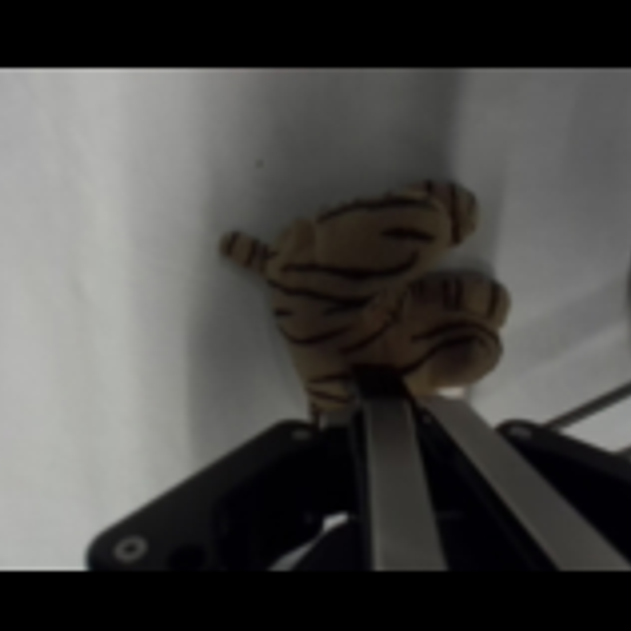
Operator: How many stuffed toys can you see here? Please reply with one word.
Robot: One
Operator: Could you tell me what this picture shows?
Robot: A black and grey robot gripper is at a tan plush toy with dark stripes, against a pale, cloth-like background.
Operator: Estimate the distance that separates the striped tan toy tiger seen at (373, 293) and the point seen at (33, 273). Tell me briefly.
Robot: Roughly 15.5 cm.
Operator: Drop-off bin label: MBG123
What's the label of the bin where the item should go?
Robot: MBG123
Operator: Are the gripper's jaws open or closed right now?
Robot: Mostly closed, on the toy
